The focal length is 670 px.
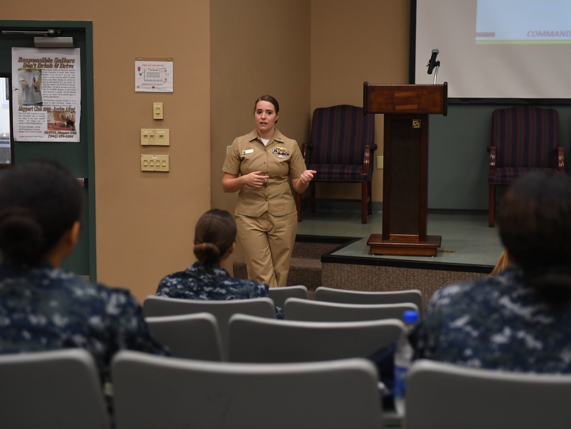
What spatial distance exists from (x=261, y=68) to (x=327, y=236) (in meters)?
1.50

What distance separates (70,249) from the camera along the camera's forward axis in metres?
1.51

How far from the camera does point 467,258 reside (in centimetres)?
447

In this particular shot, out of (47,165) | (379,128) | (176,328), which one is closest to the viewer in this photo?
(47,165)

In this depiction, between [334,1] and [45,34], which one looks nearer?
[45,34]

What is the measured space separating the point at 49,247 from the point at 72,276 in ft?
0.26

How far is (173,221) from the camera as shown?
4.68m

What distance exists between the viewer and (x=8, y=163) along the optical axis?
4.78m

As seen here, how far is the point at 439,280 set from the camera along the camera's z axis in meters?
4.35

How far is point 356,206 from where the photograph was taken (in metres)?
6.97

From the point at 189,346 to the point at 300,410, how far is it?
2.31 feet

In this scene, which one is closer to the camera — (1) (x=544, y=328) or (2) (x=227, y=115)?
(1) (x=544, y=328)

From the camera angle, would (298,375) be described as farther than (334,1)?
No

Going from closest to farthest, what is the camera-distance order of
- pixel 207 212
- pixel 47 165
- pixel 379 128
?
pixel 47 165 → pixel 207 212 → pixel 379 128

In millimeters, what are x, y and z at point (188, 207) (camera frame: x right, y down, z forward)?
(-672, -49, 4648)

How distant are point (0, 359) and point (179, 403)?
334 mm

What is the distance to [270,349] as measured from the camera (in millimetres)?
1703

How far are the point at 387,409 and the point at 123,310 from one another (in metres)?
0.59

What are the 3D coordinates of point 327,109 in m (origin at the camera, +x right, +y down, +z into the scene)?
(0.43, -1.06, 6.75)

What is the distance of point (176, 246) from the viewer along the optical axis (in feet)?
15.3

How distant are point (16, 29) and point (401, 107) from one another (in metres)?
2.67

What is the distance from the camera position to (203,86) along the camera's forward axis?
457 cm

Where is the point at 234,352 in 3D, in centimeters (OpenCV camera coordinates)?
(-13, 36, 175)
